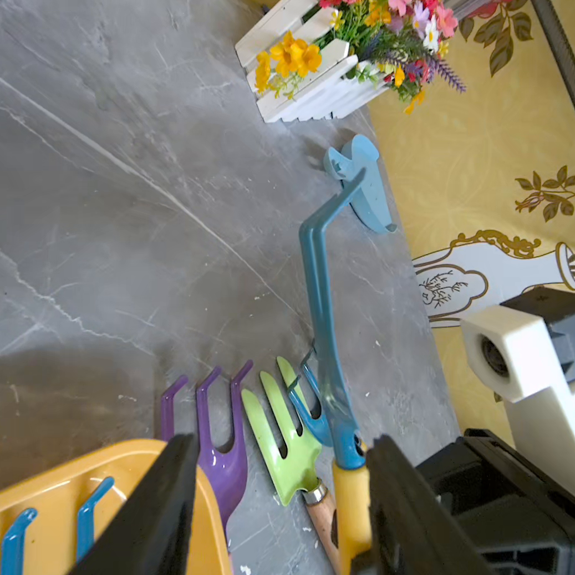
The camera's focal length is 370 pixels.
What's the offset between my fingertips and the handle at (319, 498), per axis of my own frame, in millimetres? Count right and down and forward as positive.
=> (36, 227, 124)
